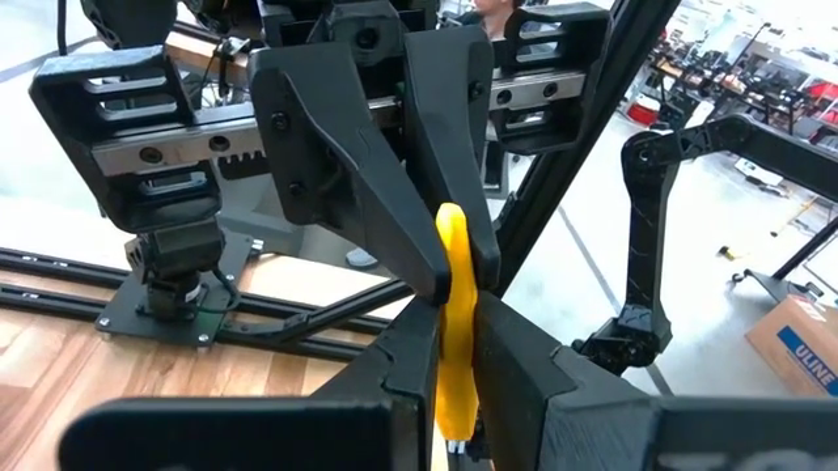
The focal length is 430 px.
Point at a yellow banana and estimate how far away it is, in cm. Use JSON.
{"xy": [451, 326], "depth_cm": 9.8}
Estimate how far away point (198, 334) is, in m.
0.510
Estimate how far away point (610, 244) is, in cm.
326.0
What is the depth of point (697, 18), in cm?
434.2
